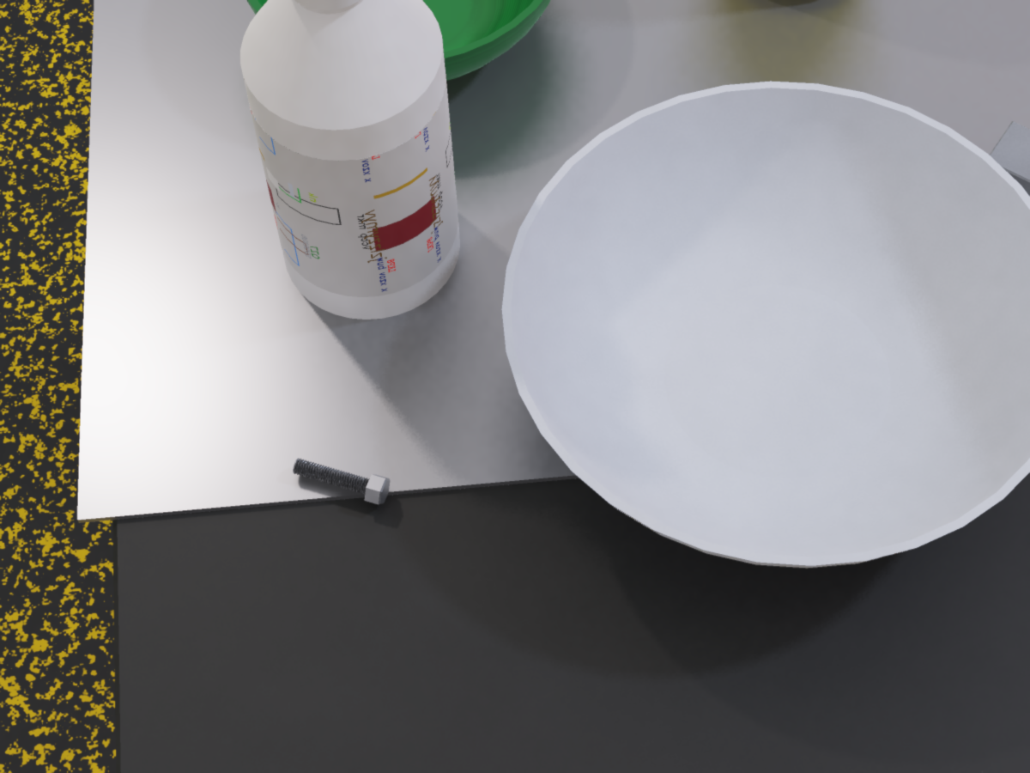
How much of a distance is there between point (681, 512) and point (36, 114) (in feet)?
4.782

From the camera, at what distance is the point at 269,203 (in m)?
0.756

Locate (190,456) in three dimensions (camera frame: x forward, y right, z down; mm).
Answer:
(699, -115, 25)

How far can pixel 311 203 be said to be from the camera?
26.36 inches

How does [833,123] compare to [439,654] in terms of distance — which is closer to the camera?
[439,654]

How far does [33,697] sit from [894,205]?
44.57 inches

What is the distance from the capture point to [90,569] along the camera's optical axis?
1.716m

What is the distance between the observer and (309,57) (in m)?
0.622

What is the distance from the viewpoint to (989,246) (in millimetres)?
698

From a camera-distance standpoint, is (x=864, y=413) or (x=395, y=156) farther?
(x=864, y=413)

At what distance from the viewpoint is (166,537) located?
68.6 cm

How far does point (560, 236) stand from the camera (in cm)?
69.9

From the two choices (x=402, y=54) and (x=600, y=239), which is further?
(x=600, y=239)

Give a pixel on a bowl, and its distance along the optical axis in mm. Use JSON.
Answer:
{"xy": [779, 323], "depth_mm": 716}

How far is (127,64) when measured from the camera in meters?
0.793

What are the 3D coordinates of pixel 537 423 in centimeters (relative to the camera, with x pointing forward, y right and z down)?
(64.3, 0.7, 1.2)

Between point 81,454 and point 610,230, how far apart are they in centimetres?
20.6

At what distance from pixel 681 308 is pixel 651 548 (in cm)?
9.5
